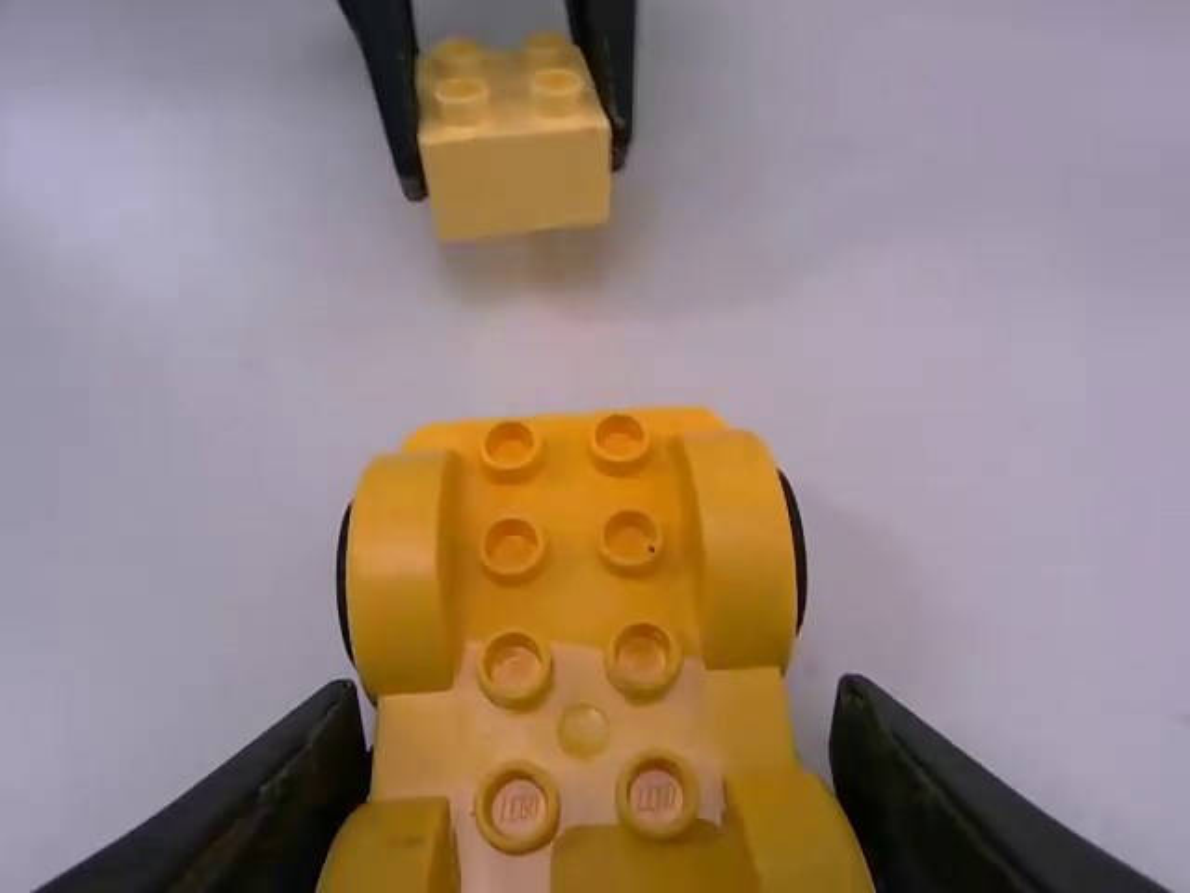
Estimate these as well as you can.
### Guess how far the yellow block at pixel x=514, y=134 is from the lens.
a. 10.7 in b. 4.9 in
b

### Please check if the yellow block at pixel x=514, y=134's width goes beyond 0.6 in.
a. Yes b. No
a

